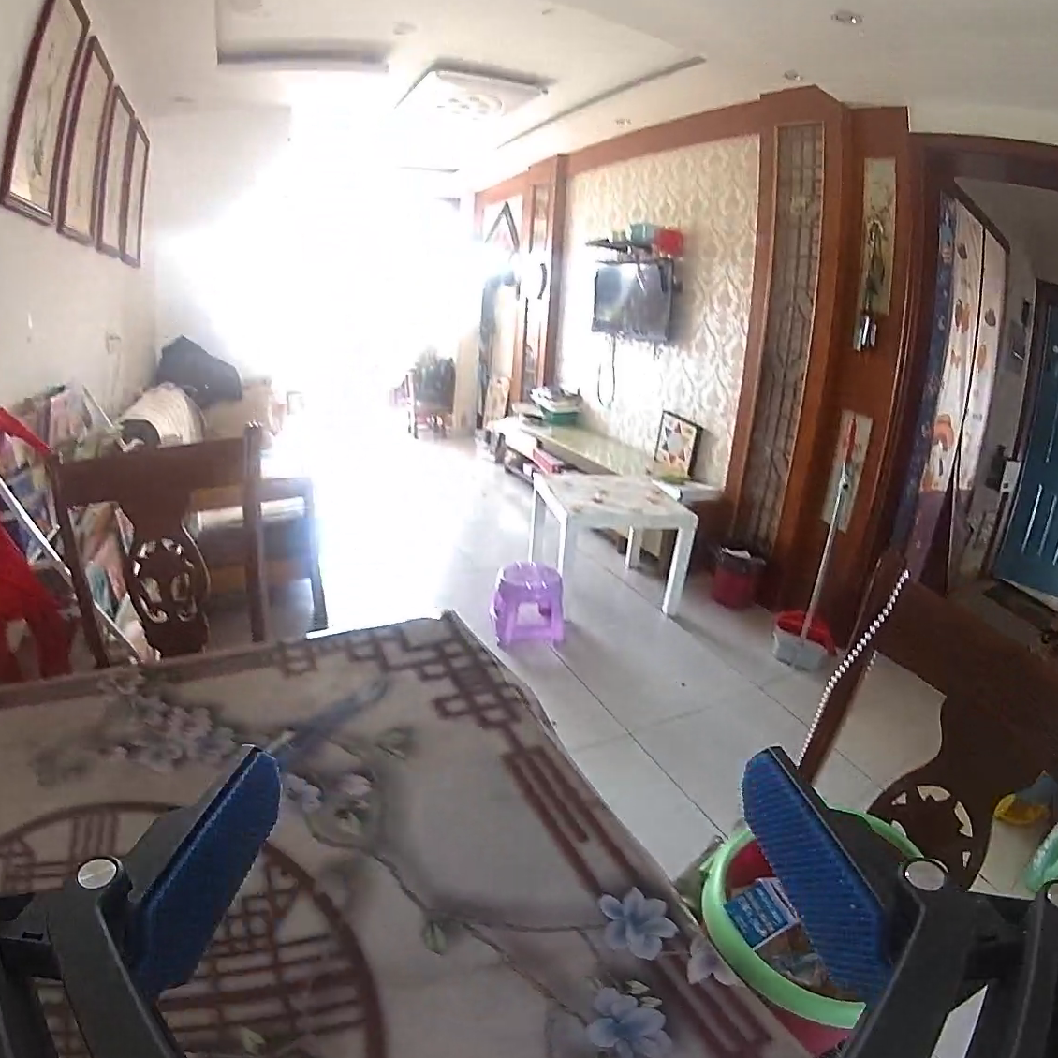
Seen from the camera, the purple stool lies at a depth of 2.1 m.
